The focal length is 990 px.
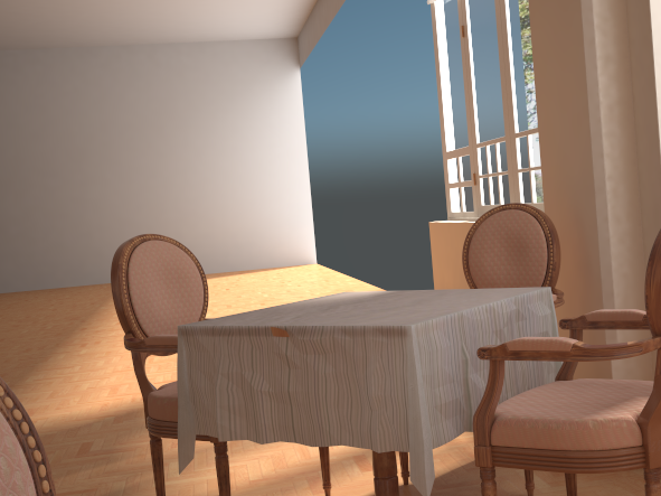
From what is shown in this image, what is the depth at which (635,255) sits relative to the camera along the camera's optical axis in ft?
11.0

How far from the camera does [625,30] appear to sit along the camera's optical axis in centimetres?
333

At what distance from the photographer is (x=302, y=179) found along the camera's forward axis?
17671 mm

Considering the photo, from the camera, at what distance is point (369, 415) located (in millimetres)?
2421

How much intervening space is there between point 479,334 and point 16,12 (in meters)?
13.0

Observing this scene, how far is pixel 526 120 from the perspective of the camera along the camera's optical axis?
555 cm

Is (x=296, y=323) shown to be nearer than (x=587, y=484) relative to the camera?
Yes

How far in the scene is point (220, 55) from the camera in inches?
686

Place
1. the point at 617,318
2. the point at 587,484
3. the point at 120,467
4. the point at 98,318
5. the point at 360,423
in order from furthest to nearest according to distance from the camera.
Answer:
the point at 98,318
the point at 120,467
the point at 587,484
the point at 617,318
the point at 360,423

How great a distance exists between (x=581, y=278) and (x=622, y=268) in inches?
9.3

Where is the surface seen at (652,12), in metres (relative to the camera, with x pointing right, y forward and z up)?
(1.05, 3.16, 0.77)

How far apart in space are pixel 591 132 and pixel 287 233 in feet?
47.2

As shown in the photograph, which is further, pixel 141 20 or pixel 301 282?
pixel 141 20

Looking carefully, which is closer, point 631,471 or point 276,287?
point 631,471

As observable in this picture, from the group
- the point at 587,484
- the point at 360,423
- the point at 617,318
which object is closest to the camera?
the point at 360,423

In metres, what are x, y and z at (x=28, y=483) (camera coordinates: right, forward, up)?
(-0.26, 0.89, -0.20)

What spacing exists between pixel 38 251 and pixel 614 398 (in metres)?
15.7

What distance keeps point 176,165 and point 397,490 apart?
49.0 ft

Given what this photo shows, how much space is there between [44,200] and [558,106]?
14612mm

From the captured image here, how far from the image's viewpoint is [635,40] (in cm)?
328

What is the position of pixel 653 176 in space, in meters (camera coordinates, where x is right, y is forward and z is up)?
(1.08, 3.24, 0.24)

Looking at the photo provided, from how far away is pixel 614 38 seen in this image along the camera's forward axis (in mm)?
3330

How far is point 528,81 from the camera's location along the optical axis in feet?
17.9
